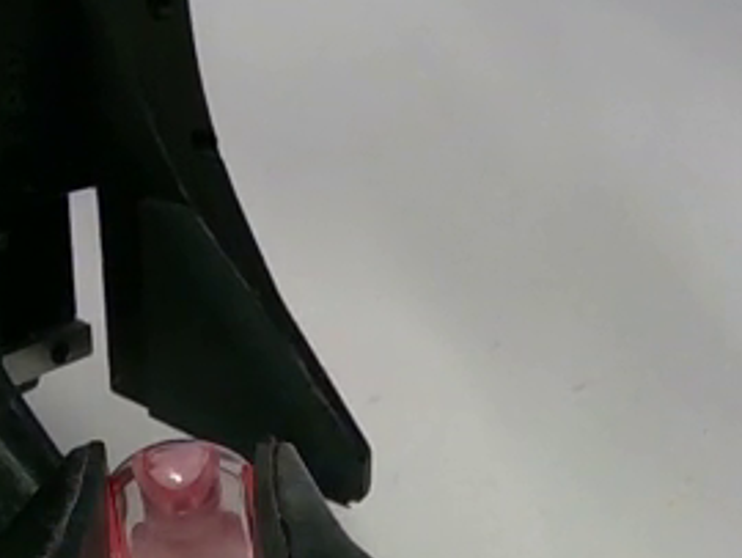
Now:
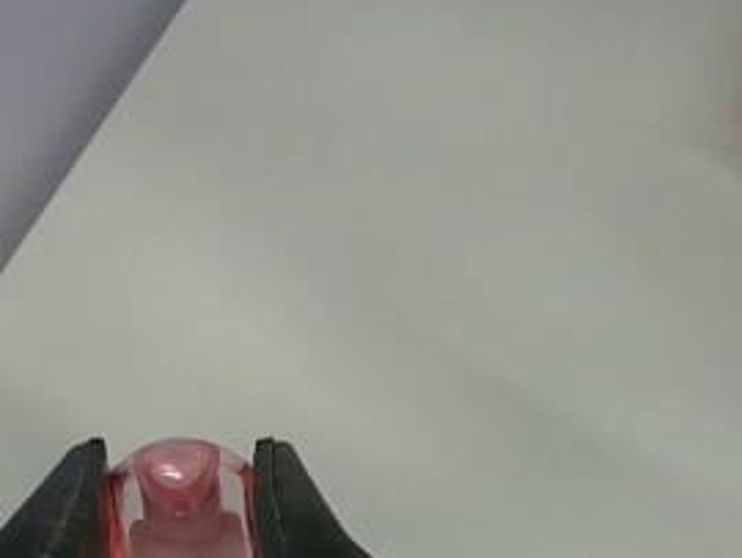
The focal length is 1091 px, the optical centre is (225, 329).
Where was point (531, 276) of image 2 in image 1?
[739, 48]
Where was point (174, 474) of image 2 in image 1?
on the gripper
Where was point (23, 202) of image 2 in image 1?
out of view
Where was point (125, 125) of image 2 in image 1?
out of view
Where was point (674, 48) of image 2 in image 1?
out of view
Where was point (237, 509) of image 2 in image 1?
on the gripper
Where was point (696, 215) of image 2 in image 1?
out of view
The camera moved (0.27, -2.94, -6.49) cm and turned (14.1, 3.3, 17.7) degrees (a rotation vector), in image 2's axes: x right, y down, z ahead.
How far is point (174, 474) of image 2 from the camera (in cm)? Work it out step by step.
Match in image 1: it moves with the camera, so can't triangulate
Depth ≈ 12.7 cm
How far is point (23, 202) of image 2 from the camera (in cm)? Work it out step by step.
Match in image 1: out of view, so can't triangulate
Depth ≈ 80.3 cm
